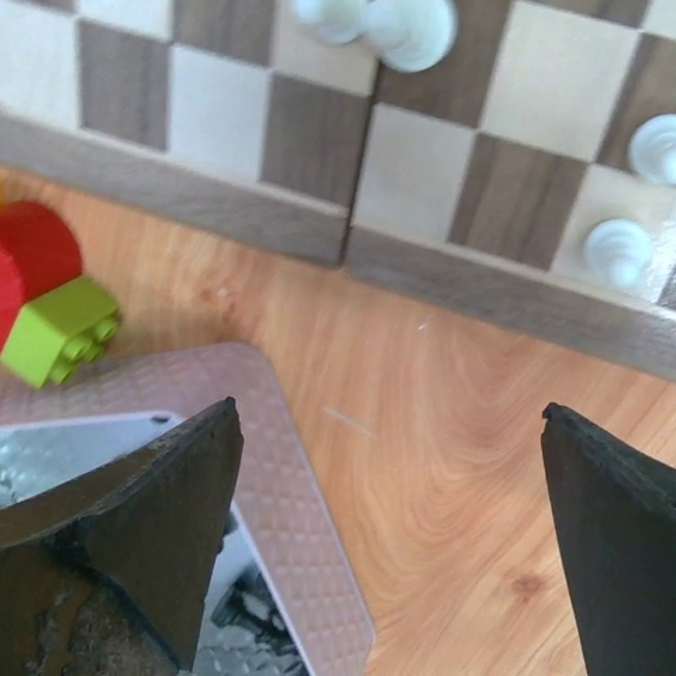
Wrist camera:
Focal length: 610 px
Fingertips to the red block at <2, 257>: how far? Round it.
About 15 centimeters

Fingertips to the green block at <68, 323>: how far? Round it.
About 14 centimeters

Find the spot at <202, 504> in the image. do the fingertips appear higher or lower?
Higher

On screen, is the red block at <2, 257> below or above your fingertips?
Above

